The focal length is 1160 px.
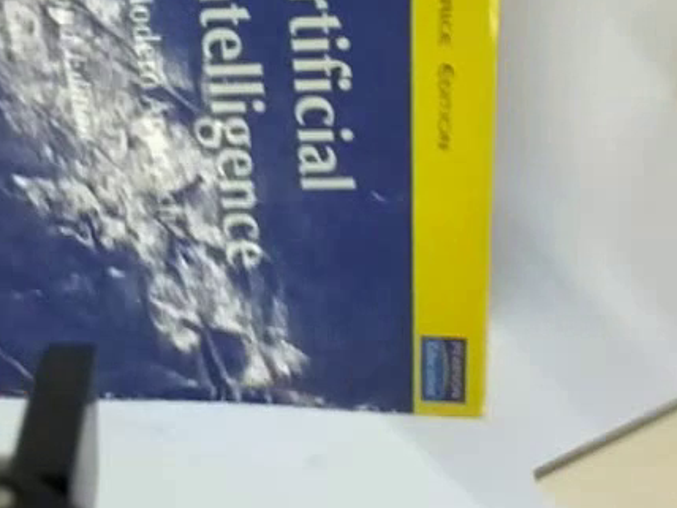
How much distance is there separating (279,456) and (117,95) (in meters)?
0.21

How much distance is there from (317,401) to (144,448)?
135 mm

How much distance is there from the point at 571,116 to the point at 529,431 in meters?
0.15

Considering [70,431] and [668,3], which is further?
[668,3]

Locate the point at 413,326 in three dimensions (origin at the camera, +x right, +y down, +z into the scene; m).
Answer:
(0.024, 0.025, 0.399)

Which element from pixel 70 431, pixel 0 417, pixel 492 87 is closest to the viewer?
pixel 70 431

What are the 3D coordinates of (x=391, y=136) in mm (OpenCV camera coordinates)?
(15, -36, 362)

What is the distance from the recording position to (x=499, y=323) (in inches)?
18.33

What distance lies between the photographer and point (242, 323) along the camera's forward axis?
1.316 feet

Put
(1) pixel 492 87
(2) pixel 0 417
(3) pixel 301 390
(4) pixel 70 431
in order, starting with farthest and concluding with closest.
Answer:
(2) pixel 0 417, (3) pixel 301 390, (1) pixel 492 87, (4) pixel 70 431

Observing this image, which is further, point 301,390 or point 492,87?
point 301,390

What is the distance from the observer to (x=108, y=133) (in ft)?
1.20

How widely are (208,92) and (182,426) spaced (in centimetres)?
20.1

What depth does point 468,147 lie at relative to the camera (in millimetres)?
362

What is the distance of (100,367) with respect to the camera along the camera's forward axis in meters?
0.41

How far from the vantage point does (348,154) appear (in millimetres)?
365

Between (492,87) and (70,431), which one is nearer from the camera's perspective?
(70,431)

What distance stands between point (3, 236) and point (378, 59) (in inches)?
5.59

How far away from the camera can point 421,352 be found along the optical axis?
405mm

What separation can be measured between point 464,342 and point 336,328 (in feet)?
0.14

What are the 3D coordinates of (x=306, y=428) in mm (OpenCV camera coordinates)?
(-15, 76, 507)

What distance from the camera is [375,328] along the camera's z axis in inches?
15.74

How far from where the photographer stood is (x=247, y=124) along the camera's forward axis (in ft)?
1.19
